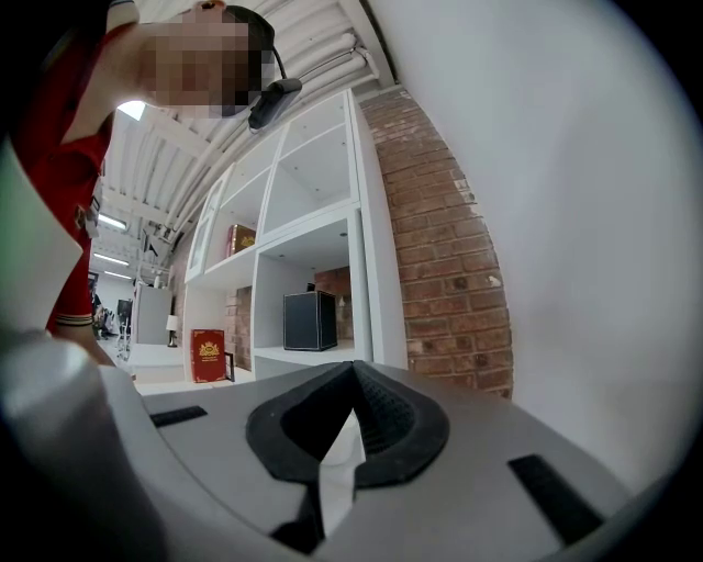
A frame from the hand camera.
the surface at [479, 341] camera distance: 40 centimetres
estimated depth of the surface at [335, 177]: 57 centimetres
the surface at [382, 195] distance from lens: 46 centimetres
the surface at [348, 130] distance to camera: 35 centimetres
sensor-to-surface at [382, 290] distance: 26 centimetres
